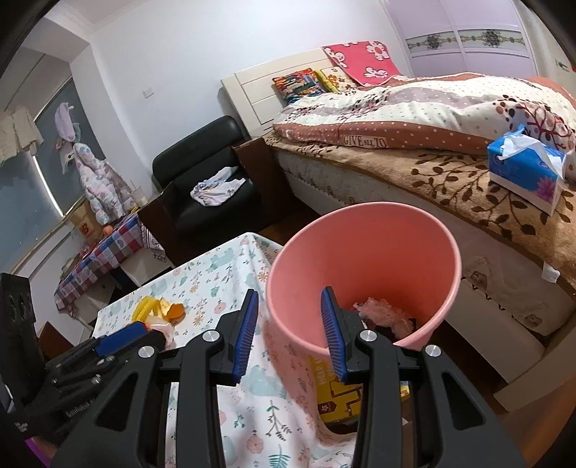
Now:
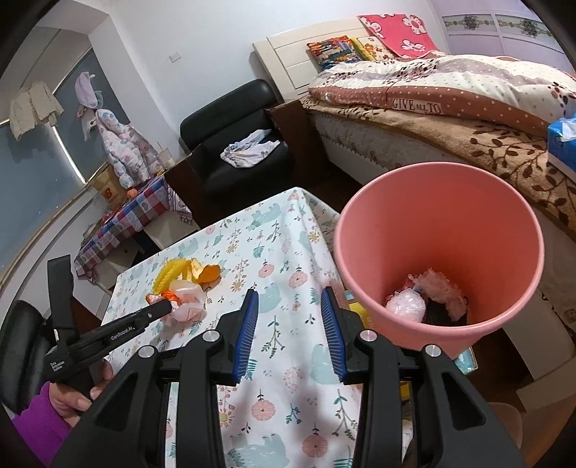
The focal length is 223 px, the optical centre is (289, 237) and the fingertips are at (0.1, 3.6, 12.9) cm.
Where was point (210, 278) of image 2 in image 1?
[176, 314]
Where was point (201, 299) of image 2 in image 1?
[170, 333]
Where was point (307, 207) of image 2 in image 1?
[258, 249]
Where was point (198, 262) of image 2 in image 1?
[166, 302]
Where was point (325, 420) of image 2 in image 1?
[261, 423]
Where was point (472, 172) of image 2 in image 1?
[401, 209]
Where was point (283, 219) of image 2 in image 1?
[235, 262]
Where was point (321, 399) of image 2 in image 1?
[258, 408]
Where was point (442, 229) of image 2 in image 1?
[377, 261]
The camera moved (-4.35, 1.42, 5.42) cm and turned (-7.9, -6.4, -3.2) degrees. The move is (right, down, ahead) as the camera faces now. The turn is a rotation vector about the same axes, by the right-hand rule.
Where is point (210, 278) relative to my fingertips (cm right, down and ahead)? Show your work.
In image 1: (176, 314)
Lens distortion: too large to triangulate
Depth ≈ 29.3 cm
Right of the camera ≈ -11.0 cm
Down from the camera ≈ 5.7 cm
From the fingertips = (right, down, depth) - fingertips = (-11.0, 5.7, 29.3) - (0.1, 3.6, 12.9) = (-11.1, 2.1, 16.4) cm
Between the fingers? no
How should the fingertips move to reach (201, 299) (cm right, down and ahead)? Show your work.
In image 1: (170, 333)
Lens distortion: too large to triangulate
Depth ≈ 26.2 cm
Right of the camera ≈ -11.3 cm
Down from the camera ≈ 7.9 cm
From the fingertips = (right, down, depth) - fingertips = (-11.3, 7.9, 26.2) - (0.1, 3.6, 12.9) = (-11.4, 4.3, 13.3) cm
Between the fingers? no
